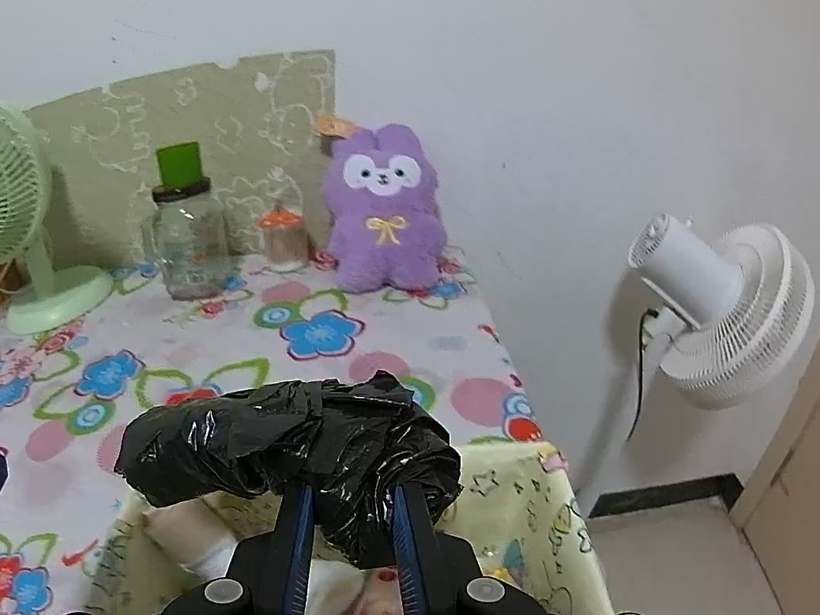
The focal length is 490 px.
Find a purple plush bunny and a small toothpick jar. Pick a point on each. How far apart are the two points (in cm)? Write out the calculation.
Purple plush bunny: at (382, 209), depth ≈ 52.2 cm
Small toothpick jar: at (283, 241), depth ≈ 58.7 cm
Difference in the image plane ≈ 12.0 cm
Depth difference = 58.7 − 52.2 = 6.5 cm
Distance = √(difference in the image plane² + depth difference²) = √(12.0² + 6.5²) = 13.6 cm
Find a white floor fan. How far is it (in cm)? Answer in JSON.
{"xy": [727, 307], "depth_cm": 49.2}
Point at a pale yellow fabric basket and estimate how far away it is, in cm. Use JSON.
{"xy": [544, 504], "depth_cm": 19.8}
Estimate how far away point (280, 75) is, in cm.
53.5
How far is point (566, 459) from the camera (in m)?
0.935
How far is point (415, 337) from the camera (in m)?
0.470
